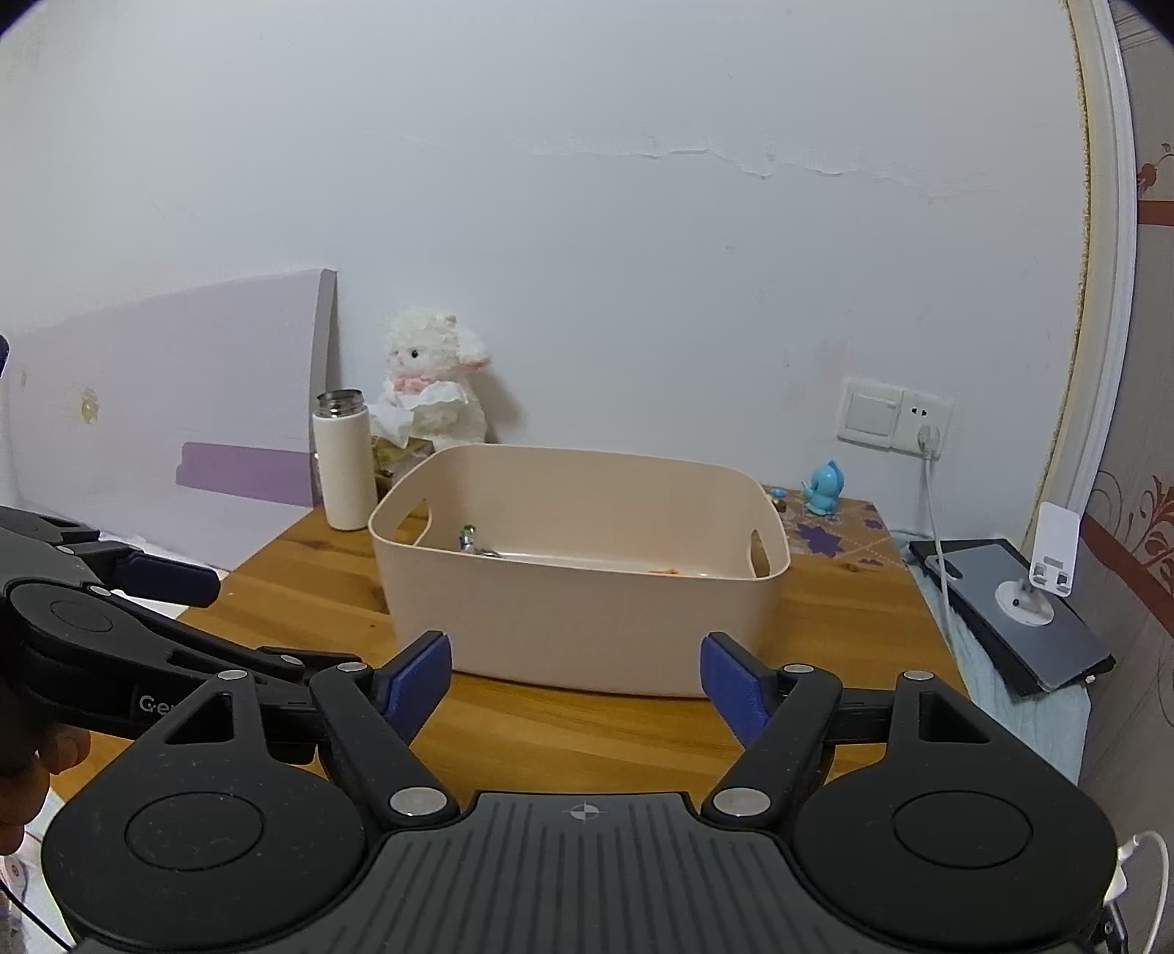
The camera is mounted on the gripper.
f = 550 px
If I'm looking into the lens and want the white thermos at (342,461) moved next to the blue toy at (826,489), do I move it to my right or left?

left

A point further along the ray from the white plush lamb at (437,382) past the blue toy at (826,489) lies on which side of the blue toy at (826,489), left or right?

right

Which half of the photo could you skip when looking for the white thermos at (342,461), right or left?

right

